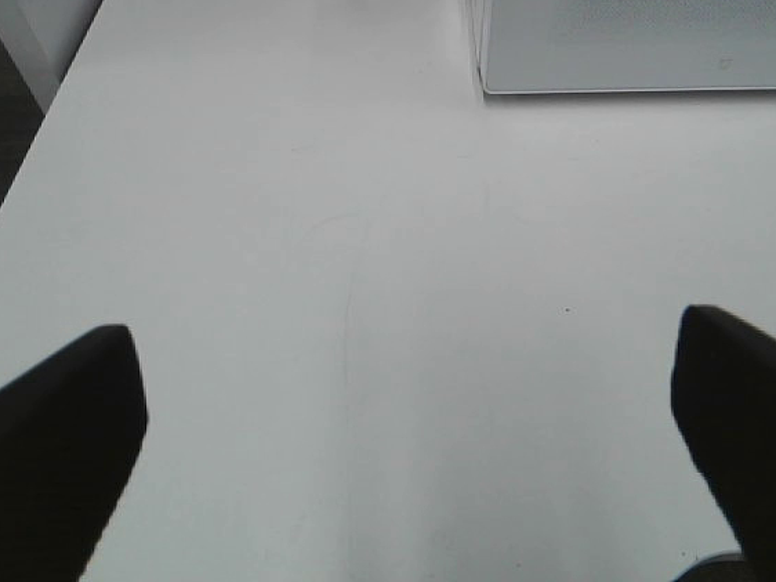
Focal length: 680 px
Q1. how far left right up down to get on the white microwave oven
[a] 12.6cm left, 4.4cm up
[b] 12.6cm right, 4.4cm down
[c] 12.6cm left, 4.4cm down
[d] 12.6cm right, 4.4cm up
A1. [d] 12.6cm right, 4.4cm up

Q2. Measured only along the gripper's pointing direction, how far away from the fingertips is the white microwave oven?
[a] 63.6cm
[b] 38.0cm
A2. [b] 38.0cm

